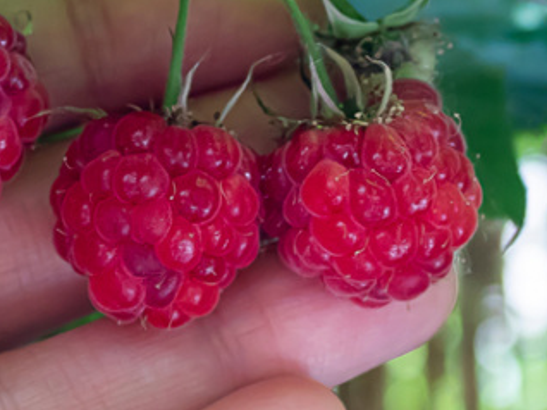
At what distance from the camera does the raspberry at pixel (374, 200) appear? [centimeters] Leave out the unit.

14.0

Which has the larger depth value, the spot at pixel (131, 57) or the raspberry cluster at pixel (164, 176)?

spot at pixel (131, 57)

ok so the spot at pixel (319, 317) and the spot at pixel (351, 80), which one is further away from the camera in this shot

spot at pixel (319, 317)

